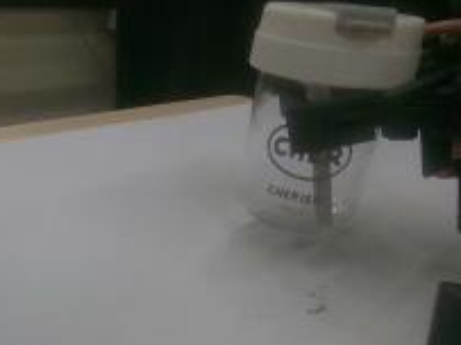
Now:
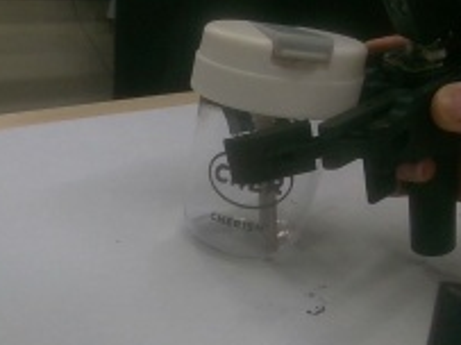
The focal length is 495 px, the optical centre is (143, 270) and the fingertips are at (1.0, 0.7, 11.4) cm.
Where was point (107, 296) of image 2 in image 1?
[115, 296]
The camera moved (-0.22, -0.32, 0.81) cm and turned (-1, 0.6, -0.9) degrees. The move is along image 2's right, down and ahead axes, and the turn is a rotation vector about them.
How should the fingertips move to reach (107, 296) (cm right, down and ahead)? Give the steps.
Same point in image 1: (115, 296)
Lens distortion: small
Corrected for the turn = (115, 296) rotated by (1, -0.6, 0.9) degrees = (109, 287)
Parallax in y = 287 - 296 = -9 px, too small to triangulate
Depth by eye ≈ 24.2 cm
Right of the camera = (x - centre x) × depth / focal length = (107 - 143) × 24.2 / 495 = -1.8 cm
Down from the camera = (y - centre y) × depth / focal length = (296 - 270) × 24.2 / 495 = 1.3 cm
Offset = (right, down, depth) - fingertips = (-1.8, 1.3, 24.2) - (1.0, 0.7, 11.4) = (-2.8, 0.6, 12.8) cm
Between the fingers? no
